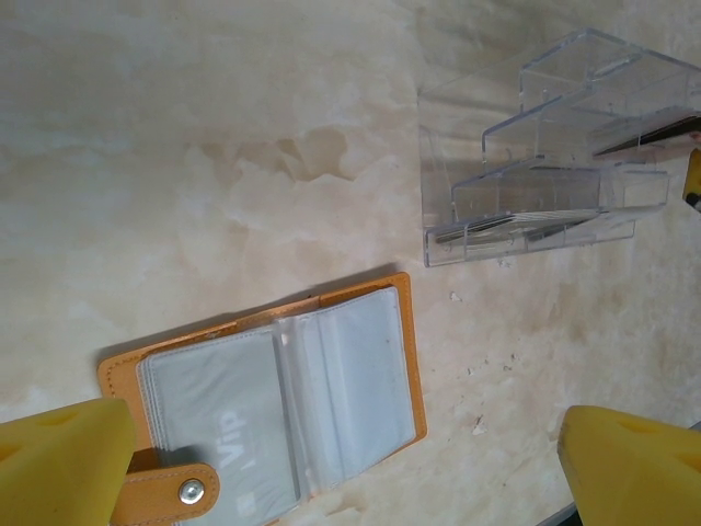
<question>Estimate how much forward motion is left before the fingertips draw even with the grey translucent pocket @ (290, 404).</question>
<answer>About 8.6 cm</answer>
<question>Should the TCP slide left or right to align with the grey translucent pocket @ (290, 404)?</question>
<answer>Left</answer>
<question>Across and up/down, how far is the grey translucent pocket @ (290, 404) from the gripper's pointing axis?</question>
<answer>2.6 cm left, 7.7 cm down</answer>
